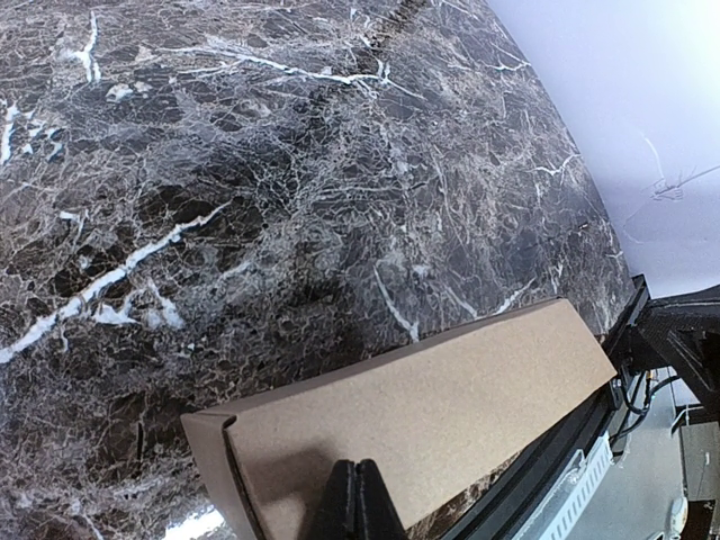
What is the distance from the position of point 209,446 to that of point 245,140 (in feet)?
0.576

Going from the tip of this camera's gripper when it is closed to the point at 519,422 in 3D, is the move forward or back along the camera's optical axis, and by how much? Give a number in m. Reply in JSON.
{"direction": "forward", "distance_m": 0.040}

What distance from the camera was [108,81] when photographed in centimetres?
17.9

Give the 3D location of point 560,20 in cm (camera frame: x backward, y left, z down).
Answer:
(-51.5, -37.4, -44.5)

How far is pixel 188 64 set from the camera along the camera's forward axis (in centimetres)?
21.0

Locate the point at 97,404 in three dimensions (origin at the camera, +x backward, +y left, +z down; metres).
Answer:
(-0.140, 0.113, 0.059)

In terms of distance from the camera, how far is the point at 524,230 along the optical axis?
0.351m

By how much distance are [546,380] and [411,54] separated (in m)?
0.328

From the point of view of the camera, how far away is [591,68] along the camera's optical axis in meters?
0.510

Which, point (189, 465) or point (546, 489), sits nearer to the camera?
point (189, 465)

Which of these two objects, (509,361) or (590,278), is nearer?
(509,361)

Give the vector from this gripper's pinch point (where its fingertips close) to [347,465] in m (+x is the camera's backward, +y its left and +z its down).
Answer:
(0.006, 0.003, -0.007)

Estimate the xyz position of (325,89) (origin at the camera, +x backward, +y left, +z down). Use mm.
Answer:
(-264, 18, -135)

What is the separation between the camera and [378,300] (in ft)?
0.771

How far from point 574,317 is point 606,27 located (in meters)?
0.615

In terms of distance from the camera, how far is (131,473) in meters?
0.138

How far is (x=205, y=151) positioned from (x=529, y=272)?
0.290 metres

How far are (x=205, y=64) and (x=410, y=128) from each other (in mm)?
168

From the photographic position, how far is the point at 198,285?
0.181 meters

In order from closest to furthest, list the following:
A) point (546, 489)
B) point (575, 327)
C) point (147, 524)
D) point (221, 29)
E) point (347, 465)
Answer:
1. point (347, 465)
2. point (147, 524)
3. point (575, 327)
4. point (221, 29)
5. point (546, 489)

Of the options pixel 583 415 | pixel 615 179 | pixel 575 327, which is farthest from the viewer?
pixel 615 179

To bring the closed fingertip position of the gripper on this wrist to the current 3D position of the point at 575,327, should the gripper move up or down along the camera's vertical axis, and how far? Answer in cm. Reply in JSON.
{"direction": "up", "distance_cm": 2.6}

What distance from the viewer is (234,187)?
0.676 feet

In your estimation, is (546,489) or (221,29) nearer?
(221,29)

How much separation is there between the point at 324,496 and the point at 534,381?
109 mm

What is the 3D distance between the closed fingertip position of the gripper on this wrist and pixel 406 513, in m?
0.026

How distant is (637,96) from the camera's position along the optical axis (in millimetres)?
470
